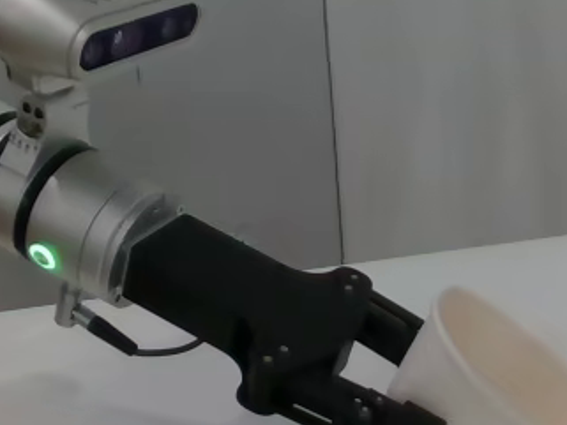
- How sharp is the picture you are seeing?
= The picture is somewhat soft and slightly blurry, without much fine detail.
- distance from camera to the cup at (491, 417), in meters?
= 0.38
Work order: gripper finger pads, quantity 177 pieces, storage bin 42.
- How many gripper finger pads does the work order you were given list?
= The work order lists 177 pieces.
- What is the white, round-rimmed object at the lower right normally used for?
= It looks like a cup, which is normally used for holding drinks.
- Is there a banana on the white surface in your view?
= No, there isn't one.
